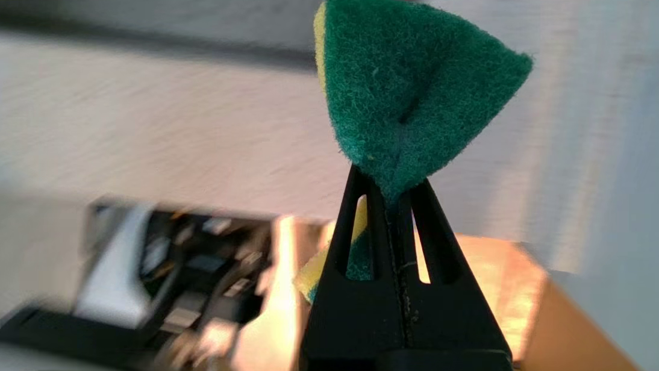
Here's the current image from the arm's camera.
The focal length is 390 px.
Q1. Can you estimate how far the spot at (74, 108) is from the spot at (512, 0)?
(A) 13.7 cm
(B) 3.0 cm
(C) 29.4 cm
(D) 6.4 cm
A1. C

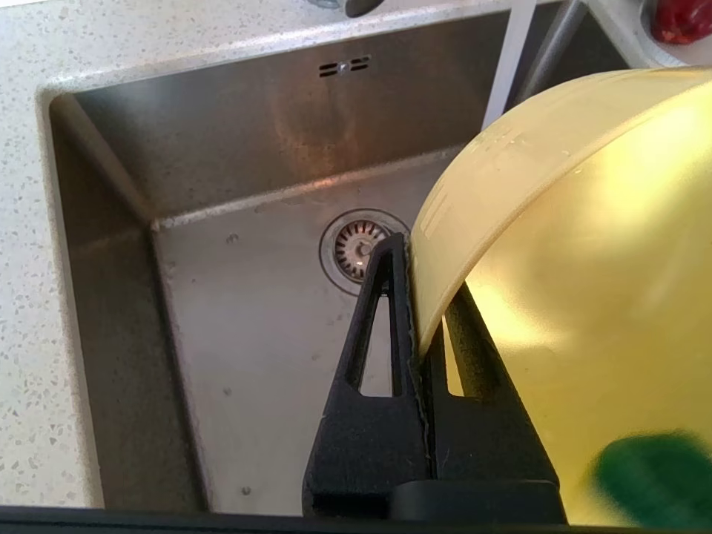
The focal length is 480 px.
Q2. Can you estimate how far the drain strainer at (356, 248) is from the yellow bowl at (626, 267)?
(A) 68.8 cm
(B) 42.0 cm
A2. B

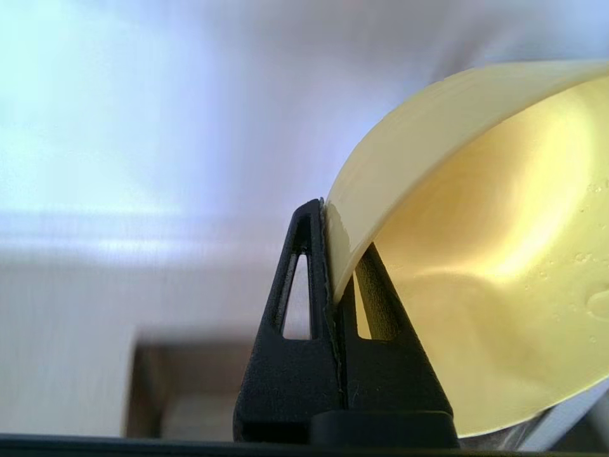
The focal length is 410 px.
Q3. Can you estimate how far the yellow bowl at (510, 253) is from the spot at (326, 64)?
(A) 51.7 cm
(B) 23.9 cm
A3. B

